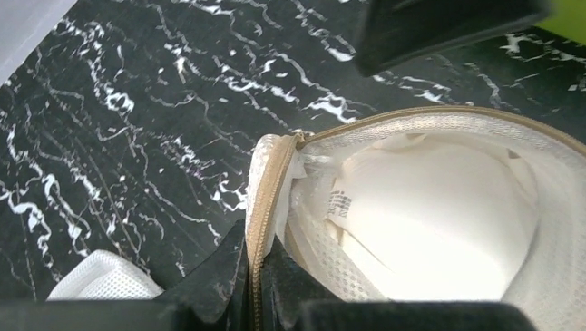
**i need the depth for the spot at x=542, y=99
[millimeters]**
Depth: 364mm.

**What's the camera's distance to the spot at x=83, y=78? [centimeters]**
Looks like 47.9cm.

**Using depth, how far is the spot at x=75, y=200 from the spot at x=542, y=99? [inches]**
That's roughly 18.9in.

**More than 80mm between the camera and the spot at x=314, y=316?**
no

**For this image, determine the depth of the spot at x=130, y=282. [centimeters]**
Around 32.6cm.

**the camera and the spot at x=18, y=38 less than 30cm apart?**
no

